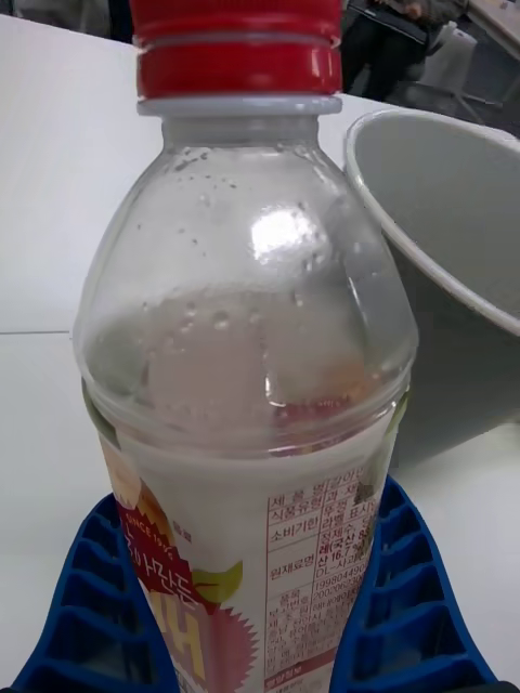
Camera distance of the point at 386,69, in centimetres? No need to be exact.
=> 208 cm
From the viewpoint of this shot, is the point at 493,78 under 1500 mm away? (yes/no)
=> no
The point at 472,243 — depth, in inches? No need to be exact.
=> 13 in
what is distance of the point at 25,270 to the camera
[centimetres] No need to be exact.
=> 39 cm
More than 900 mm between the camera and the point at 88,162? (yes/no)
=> no
